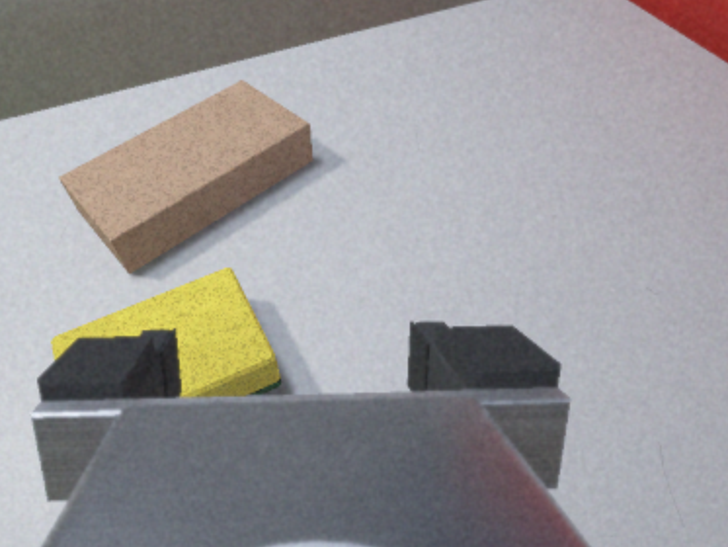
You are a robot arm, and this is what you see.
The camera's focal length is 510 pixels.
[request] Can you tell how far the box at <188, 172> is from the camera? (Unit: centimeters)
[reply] 35.2 centimeters
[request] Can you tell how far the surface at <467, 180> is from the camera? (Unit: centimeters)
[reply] 40.2 centimeters
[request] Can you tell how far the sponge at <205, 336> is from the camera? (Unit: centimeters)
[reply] 27.2 centimeters
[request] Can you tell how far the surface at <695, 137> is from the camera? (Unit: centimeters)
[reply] 43.2 centimeters
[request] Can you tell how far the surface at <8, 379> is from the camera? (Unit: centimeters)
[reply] 28.4 centimeters
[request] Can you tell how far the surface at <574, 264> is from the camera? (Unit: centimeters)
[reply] 35.3 centimeters
